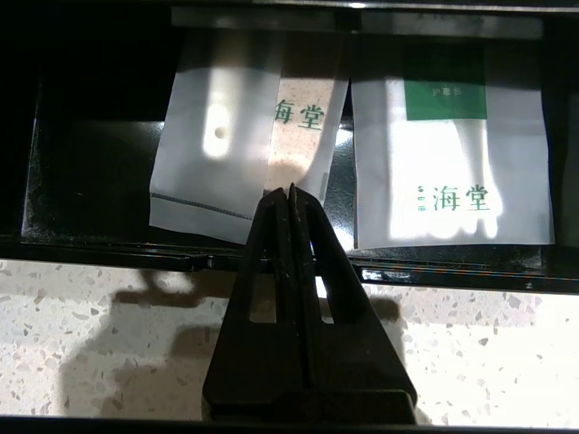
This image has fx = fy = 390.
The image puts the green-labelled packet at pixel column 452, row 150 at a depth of 6 inches.
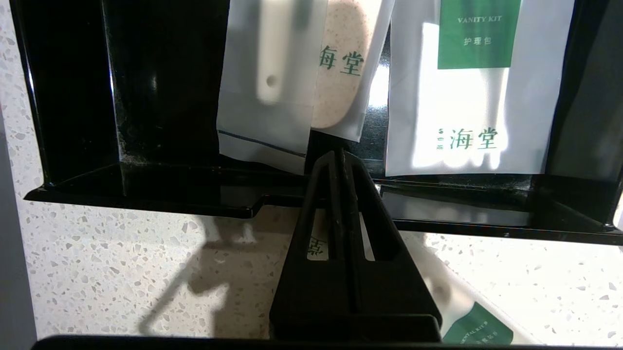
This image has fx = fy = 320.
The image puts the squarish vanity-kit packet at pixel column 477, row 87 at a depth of 5 inches.
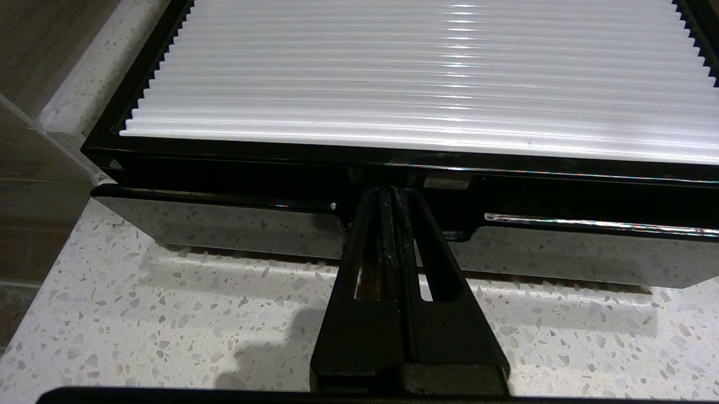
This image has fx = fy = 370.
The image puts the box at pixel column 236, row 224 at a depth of 5 inches.
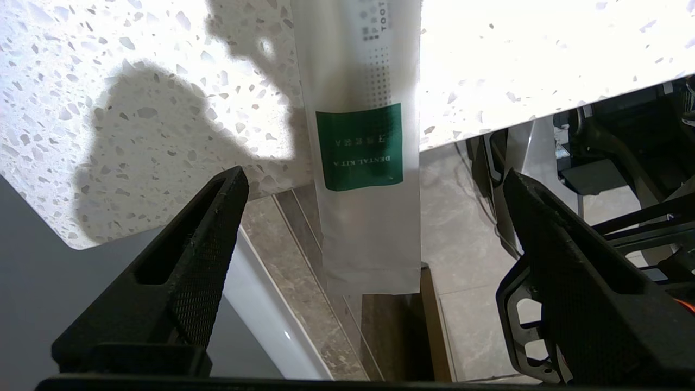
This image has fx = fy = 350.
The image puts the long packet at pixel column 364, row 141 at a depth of 5 inches.
